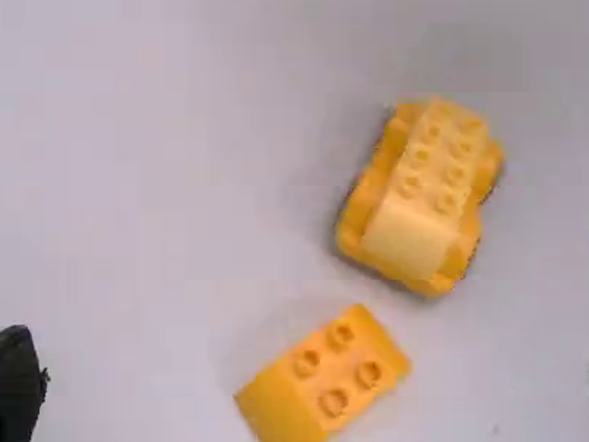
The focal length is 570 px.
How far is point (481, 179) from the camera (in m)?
0.26
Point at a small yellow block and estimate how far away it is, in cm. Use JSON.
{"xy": [323, 385], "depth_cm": 19.9}
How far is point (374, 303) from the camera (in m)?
0.24
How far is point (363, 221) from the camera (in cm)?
23.9
